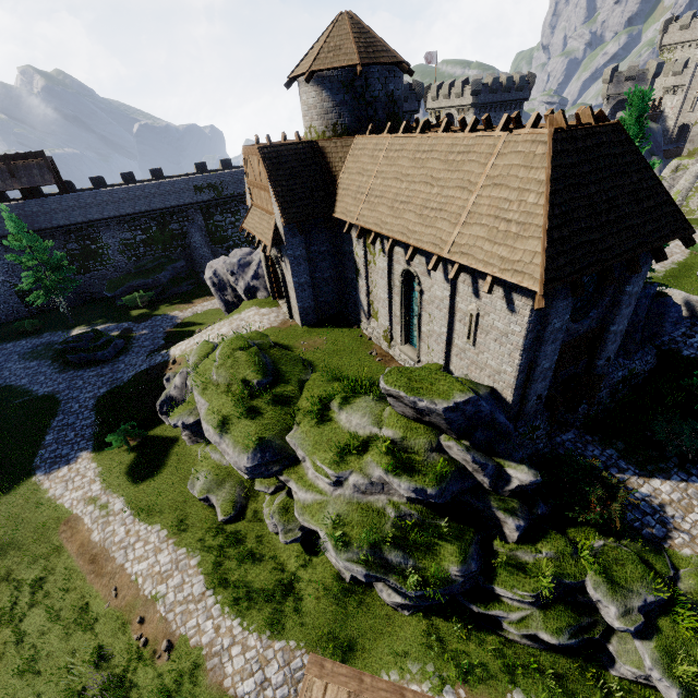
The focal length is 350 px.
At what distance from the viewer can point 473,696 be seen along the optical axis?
9.89 m

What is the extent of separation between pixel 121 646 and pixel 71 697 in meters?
1.80

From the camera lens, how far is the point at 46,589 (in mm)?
14422

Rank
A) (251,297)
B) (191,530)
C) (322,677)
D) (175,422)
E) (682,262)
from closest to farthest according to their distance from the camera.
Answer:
(322,677) → (191,530) → (175,422) → (251,297) → (682,262)

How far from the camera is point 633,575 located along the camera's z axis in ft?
32.1

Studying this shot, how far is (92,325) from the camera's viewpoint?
3253cm

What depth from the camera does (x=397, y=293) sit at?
15.6m

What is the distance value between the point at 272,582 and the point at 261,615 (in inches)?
38.2

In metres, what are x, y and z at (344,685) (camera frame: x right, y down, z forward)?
(-0.09, 5.90, 6.12)

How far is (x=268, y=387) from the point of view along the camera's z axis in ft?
48.3

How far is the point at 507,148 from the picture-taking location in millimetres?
10102

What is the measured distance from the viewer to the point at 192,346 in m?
22.6

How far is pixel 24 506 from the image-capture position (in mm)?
16969

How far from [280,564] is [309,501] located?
11.3 feet

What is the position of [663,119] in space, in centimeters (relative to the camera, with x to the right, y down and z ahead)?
(5460, -3984, 6056)

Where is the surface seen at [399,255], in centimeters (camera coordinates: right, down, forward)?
(210, -386, 1445)

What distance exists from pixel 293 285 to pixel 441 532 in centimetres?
1354

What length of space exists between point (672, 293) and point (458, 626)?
19712 mm

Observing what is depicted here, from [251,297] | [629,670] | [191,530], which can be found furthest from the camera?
[251,297]

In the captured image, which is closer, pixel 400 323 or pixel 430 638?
pixel 430 638

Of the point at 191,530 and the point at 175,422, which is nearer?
the point at 191,530

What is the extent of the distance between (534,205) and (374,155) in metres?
8.82

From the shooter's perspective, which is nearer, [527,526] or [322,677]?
[322,677]
